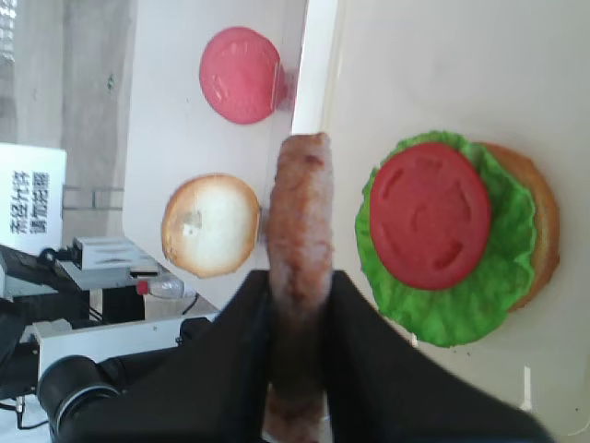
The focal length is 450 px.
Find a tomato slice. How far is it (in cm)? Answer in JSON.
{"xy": [430, 208], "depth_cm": 26.1}
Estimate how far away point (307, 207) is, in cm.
10.6
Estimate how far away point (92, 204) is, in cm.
345.1
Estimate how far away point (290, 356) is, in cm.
10.5
